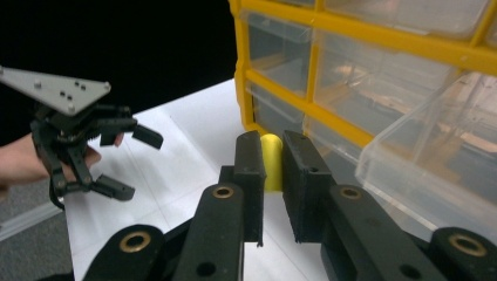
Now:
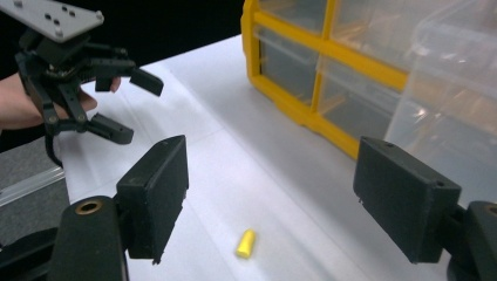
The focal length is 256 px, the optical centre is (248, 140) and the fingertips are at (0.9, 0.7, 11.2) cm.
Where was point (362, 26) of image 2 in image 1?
[344, 86]
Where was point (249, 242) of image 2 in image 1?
out of view
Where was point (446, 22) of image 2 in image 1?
[391, 149]
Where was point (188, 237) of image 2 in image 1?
out of view
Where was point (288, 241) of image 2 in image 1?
out of view
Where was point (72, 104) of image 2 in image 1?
[79, 167]
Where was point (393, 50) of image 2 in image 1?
[370, 116]
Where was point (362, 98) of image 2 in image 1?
[343, 154]
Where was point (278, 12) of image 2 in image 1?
[267, 69]
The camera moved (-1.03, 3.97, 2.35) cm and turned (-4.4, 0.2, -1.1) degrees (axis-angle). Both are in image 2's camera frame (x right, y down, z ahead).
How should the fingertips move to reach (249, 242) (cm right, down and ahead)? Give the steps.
Match in image 1: out of view, so can't triangulate
Depth by eye ≈ 22.7 cm
Right of the camera ≈ 0.1 cm
Down from the camera ≈ 9.2 cm
From the fingertips = (right, down, depth) − fingertips = (0.1, 9.2, 22.7) − (0.9, 0.7, 11.2) = (-0.8, 8.5, 11.5) cm
Between the fingers? no
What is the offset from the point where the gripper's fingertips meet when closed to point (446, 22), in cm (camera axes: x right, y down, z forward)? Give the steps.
Match in image 1: (391, 149)
Lens distortion: small
With the camera's turn undone = (391, 149) rotated by (4.4, -0.2, 1.1) degrees = (390, 132)
Shift in y = 132 − 22 = 110 px
Pixels from centre = 132 − 140 = -8 px
Depth = (focal length × move down − pixels from centre × move ahead) / shift = (256 × 3.97 − (-8) × 2.35) / 110 = (1016.32 − (-18.8)) / 110 = 1035.12 / 110 = 9.4 cm
Right of the camera = (x − centre x) × depth / focal length = (446 − 248) × 9.4 / 256 = 7.3 cm
Down from the camera = (y − centre y) × depth / focal length = (22 − 140) × 9.4 / 256 = -4.3 cm
From the fingertips = (right, down, depth) − fingertips = (7.3, -4.3, 9.4) − (0.9, 0.7, 11.2) = (6.4, -5.0, -1.8) cm
Between the fingers? no
